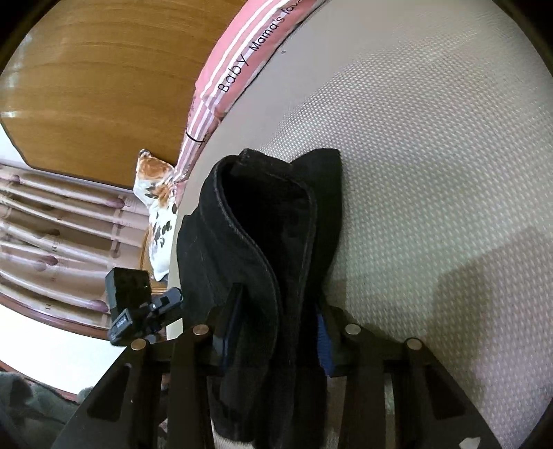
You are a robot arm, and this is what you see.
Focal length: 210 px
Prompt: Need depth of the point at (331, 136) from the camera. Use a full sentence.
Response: From the viewpoint of this photo, the point at (331, 136) is 13.1 centimeters away.

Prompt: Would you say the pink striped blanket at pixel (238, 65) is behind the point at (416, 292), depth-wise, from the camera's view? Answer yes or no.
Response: yes

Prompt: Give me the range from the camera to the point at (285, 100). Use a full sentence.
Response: The depth of the point at (285, 100) is 20.1 centimeters.

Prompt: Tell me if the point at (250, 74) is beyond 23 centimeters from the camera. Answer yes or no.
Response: yes

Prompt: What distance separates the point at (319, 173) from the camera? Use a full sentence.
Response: The camera is separated from the point at (319, 173) by 12.2 centimeters.

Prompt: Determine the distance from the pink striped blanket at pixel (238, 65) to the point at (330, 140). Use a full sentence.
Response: The point at (330, 140) lies at a distance from the pink striped blanket at pixel (238, 65) of about 30.6 centimeters.

